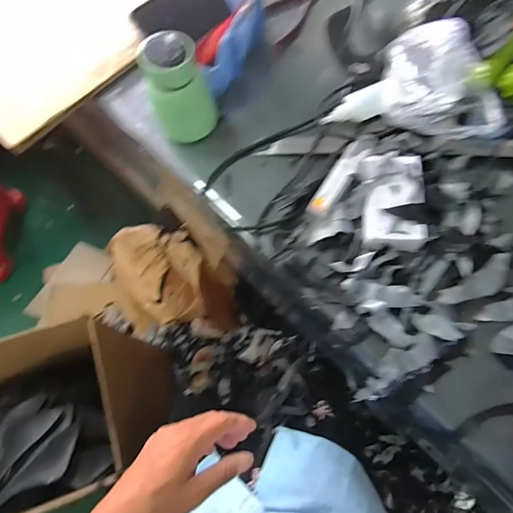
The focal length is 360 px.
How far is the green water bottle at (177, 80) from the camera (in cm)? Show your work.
Edges: (157, 32), (196, 142)
Physical span ≈ 15.7 cm
Apparent span = √((196 − 157)² + (142 − 32)²) = 117 px
Distance = focal length × physical span / apparent span = 360 × 15.7 / 117 = 48.3 cm
